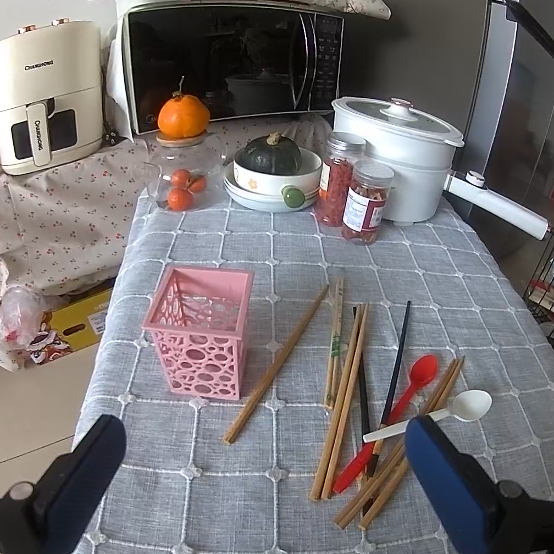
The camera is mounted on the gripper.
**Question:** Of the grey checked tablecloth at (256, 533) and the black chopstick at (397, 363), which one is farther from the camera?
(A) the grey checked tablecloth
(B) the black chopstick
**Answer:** (B) the black chopstick

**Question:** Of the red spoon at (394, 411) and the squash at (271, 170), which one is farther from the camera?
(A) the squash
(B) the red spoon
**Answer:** (A) the squash

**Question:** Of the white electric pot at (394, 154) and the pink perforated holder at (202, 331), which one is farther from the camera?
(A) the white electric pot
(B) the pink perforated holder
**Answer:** (A) the white electric pot

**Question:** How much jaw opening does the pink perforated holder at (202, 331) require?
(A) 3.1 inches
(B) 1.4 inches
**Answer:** (A) 3.1 inches

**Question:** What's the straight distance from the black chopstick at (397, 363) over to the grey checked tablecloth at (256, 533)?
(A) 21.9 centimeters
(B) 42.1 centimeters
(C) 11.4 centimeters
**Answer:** (A) 21.9 centimeters

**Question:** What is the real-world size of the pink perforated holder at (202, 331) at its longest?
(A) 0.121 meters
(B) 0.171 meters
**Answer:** (A) 0.121 meters

